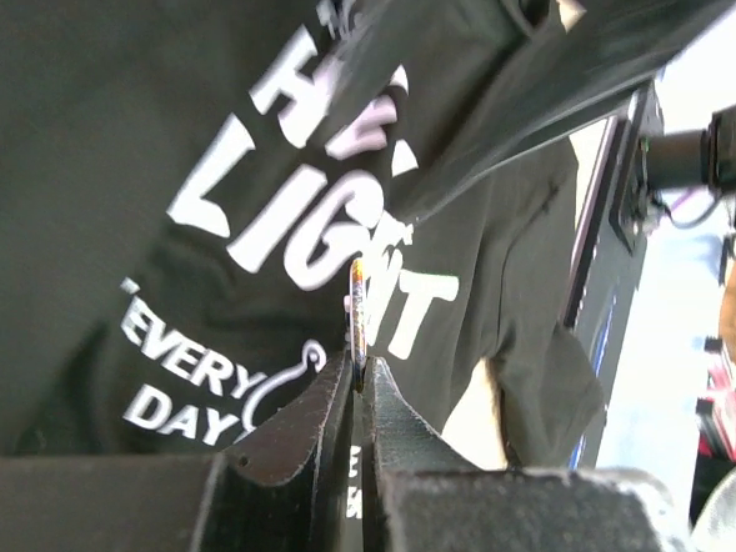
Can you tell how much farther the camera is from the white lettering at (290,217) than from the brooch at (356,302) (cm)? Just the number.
5.3
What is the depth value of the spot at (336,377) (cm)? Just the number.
12.3
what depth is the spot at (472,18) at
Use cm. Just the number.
27.9
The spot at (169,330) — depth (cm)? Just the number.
16.5
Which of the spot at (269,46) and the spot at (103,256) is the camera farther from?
spot at (269,46)
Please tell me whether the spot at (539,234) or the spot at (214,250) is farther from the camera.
spot at (539,234)
